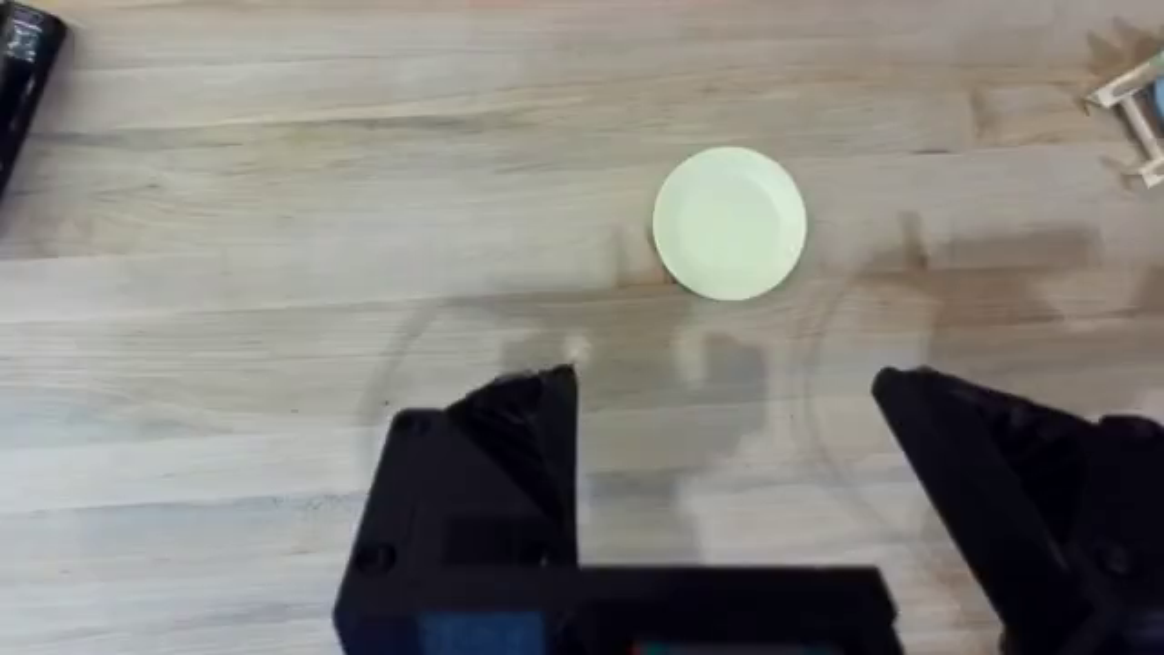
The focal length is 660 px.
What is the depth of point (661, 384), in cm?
49.8
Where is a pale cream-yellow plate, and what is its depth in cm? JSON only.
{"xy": [730, 228], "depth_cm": 49.6}
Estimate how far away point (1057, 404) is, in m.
0.51
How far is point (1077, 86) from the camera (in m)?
0.51
